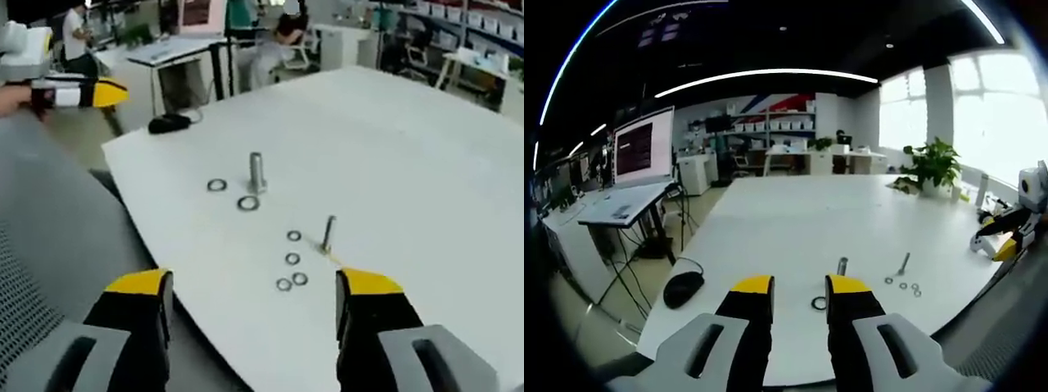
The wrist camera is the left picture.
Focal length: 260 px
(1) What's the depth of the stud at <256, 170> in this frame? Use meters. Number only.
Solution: 0.392
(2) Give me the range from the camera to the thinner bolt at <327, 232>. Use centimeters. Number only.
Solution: 30.2
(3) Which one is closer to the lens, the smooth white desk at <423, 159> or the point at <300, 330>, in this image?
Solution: point at <300, 330>
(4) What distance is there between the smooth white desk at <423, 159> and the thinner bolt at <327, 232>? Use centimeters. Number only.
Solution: 33.4
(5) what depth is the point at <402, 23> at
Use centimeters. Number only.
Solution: 360.4
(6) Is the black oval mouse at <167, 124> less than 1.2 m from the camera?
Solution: Yes.
